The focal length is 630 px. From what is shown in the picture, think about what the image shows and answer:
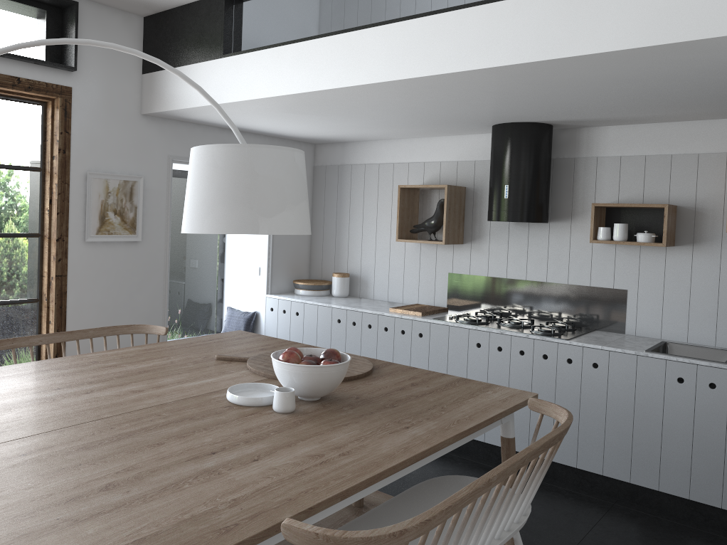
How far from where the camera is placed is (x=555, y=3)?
102 inches

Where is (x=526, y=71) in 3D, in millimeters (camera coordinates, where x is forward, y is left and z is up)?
(2844, -731, 909)

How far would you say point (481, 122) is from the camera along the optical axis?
435cm

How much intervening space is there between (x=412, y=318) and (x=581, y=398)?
1.27 m

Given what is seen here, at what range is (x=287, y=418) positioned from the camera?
2223mm

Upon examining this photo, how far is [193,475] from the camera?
1709 mm

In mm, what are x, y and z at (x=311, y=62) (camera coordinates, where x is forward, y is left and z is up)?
(3405, 287, 1156)

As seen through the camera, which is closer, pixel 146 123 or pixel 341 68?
pixel 341 68

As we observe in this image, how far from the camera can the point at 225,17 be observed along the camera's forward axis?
12.6ft

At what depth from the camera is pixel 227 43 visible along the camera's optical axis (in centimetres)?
386

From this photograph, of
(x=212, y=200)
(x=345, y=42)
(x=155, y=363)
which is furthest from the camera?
(x=345, y=42)

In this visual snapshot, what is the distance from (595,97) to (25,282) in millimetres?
3629

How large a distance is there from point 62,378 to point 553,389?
2.88 m

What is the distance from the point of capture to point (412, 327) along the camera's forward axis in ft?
15.3

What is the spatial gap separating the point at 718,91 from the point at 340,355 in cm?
230

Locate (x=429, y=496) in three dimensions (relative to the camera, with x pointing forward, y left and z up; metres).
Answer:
(2.35, -0.24, -0.81)

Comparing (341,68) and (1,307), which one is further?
(1,307)

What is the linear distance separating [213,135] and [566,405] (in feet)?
10.7

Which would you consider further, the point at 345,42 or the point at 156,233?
the point at 156,233

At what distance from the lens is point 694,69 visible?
2.74 m

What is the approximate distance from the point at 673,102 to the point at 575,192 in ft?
3.61

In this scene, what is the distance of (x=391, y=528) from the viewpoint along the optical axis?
1368 millimetres

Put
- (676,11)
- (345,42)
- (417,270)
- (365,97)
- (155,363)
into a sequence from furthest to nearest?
(417,270) > (365,97) > (345,42) > (155,363) > (676,11)
